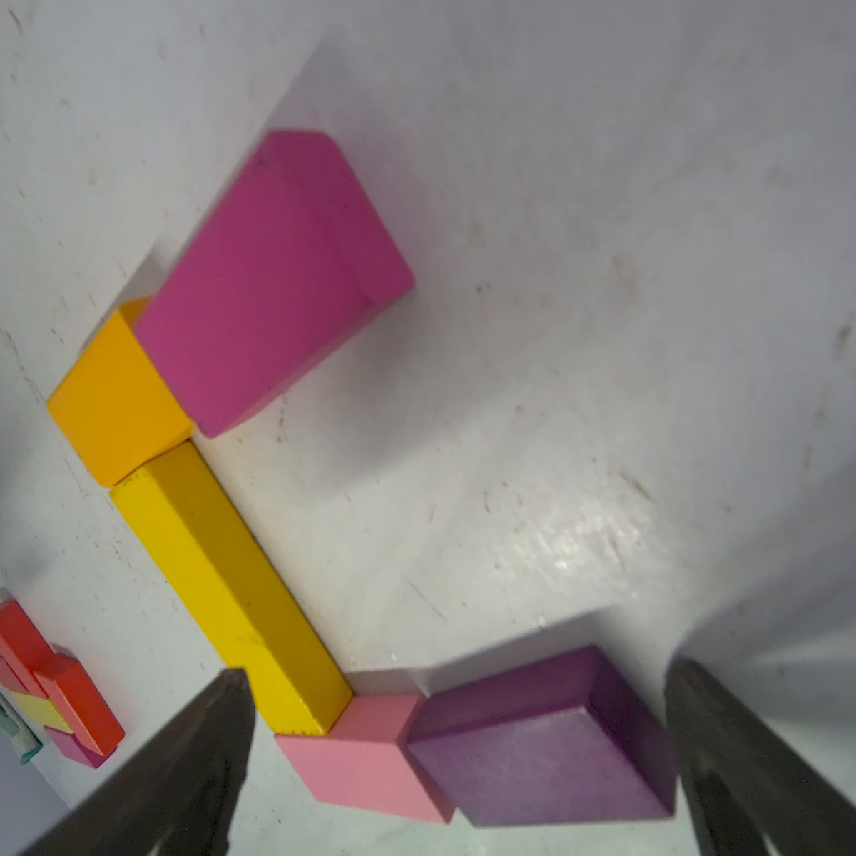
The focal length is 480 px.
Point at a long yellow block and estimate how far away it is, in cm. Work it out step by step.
Location: (172, 501)
Endpoints: (148, 464), (322, 734)
Size in pixels = √((322 - 148)² + (734 - 464)²) = 321 px
Actual size ≈ 8.8 cm
Depth = focal length · actual size / size in pixels = 480 · 8.8 / 321 = 13.2 cm
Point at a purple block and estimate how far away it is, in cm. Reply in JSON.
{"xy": [538, 744], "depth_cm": 10.2}
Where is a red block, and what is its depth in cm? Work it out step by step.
Location: (62, 675)
Endpoints: (50, 659), (112, 752)
Size in pixels = √((112 - 50)² + (752 - 659)²) = 112 px
Actual size ≈ 6.7 cm
Depth = focal length · actual size / size in pixels = 480 · 6.7 / 112 = 28.7 cm
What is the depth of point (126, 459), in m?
0.13
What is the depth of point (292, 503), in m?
0.13
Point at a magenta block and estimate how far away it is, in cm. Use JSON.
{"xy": [290, 269], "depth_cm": 7.9}
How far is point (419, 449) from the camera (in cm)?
10.3
